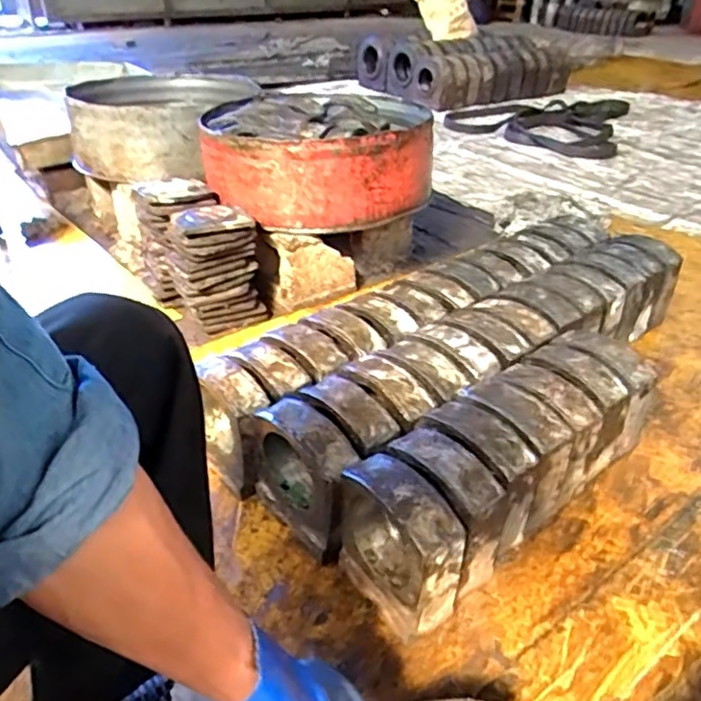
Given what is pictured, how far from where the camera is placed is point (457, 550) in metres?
0.71

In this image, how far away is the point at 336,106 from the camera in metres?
1.50

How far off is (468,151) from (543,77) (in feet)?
2.06

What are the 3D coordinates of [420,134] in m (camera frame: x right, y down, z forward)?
(0.142, -0.441, 1.277)

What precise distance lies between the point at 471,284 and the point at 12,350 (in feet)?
3.09

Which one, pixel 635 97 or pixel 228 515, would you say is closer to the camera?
pixel 228 515

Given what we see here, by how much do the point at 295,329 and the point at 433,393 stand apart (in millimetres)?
261

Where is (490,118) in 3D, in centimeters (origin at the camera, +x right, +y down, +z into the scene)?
(55.3, -91.8, 247.1)

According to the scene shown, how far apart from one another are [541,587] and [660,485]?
11.43 inches

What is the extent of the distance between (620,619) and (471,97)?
2.28m

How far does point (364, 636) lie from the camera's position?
78.6 centimetres

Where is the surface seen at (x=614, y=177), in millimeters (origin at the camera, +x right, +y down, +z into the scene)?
(861, -566, 2040)

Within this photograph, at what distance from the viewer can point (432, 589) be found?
72.1 centimetres

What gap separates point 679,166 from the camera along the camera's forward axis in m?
2.15

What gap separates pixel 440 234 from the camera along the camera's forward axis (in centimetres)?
180.4

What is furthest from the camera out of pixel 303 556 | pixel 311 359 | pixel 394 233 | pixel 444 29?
pixel 444 29

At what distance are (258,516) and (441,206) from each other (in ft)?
4.10

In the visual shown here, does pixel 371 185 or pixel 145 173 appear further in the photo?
pixel 145 173

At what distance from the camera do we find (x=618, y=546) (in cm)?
89.5

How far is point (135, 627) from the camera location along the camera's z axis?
0.39 m

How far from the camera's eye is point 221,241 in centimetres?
128.4

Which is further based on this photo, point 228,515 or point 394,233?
point 394,233

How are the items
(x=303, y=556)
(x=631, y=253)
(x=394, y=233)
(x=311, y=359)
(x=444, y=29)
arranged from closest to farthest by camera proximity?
(x=303, y=556) < (x=311, y=359) < (x=631, y=253) < (x=394, y=233) < (x=444, y=29)
